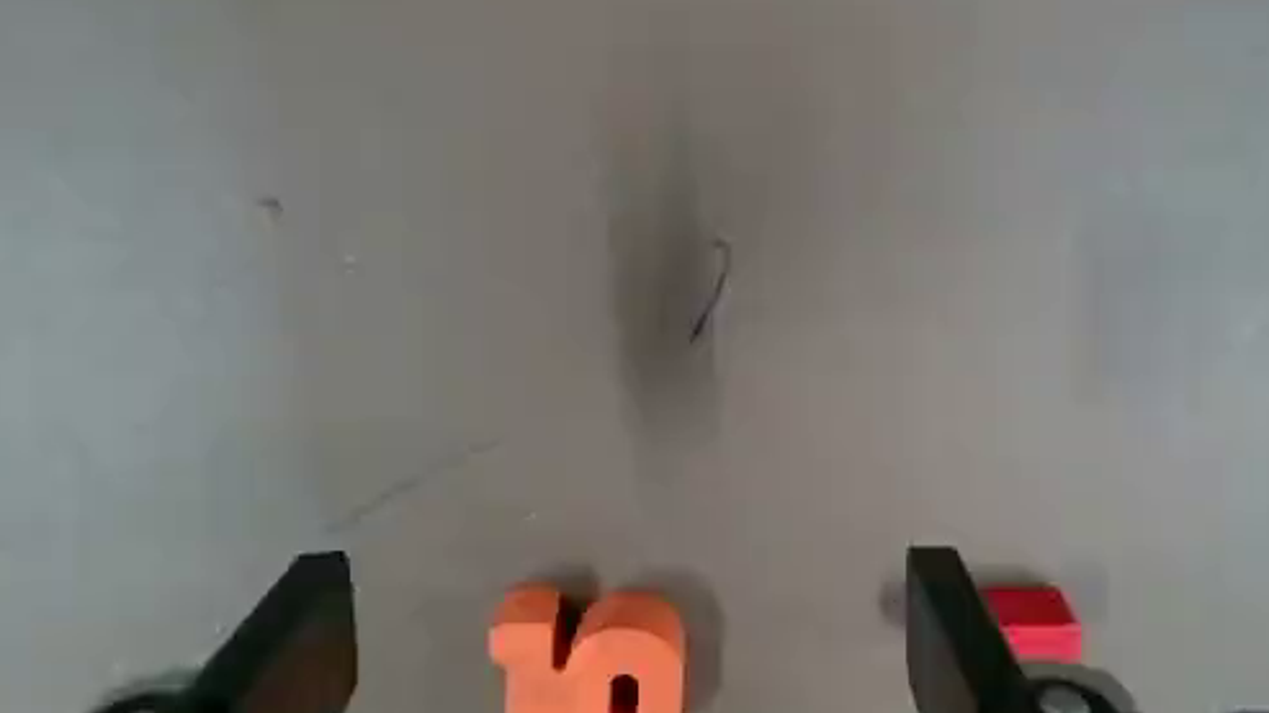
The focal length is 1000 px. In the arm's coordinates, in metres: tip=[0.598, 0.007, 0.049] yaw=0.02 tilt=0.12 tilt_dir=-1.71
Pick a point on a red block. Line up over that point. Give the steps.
Red block: at (1041, 629)
Going straight down, the gripper lands at: (656, 431)
Gap right in the image ≈ 0.077 m
Gap up in the image ≈ -0.039 m
Image right, in the arm's axes = (cos(yaw), sin(yaw)) = (cos(0.02), sin(0.02)) = (1.000, 0.020)
Image up, in the arm's axes = (-sin(yaw), cos(yaw)) = (-0.020, 1.000)
Move = gap right × image right + gap up × image up = 0.077 × (1.000, 0.020) + (-0.039) × (-0.020, 1.000) = (0.078, -0.037) m
Target = tip + move = (0.598, 0.007) + (0.078, -0.037) = (0.676, -0.030) m
Length of the move = √(0.078² + (-0.037)²) = 0.086 m
Lined up already (within 0.02 m)? 0.086 ≥ 0.02, so no
